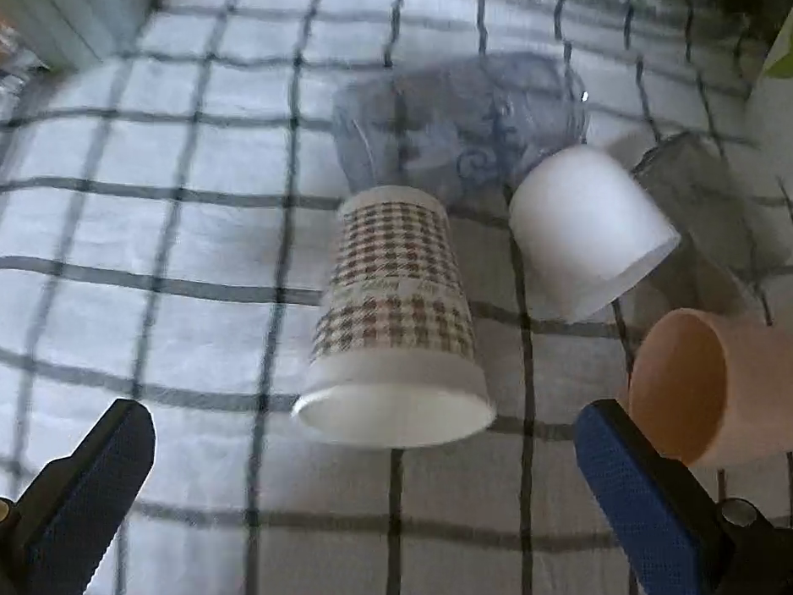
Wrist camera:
To get the pink cup near (x=776, y=405) over to the brown houndstooth paper cup near (x=396, y=378), would it have to go right or left in the image? -> left
Looking at this image, is the brown houndstooth paper cup near (x=396, y=378) narrow enough for a gripper whose fingers open to 4 cm? -> no
